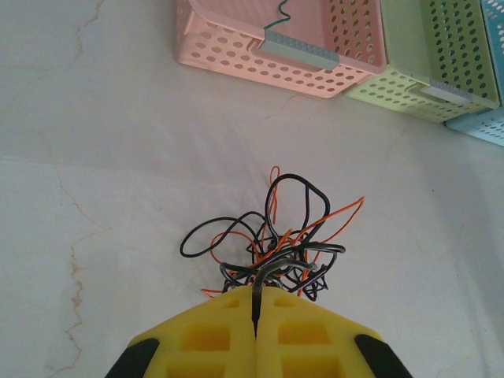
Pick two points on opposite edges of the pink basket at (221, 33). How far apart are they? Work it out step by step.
Real size ≈ 21.3 cm
Edge pixels: (176, 48), (383, 48)
Size in the image = 383 - 176 = 207 px
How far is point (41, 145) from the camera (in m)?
0.238
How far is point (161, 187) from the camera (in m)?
0.272
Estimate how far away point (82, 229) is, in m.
0.238
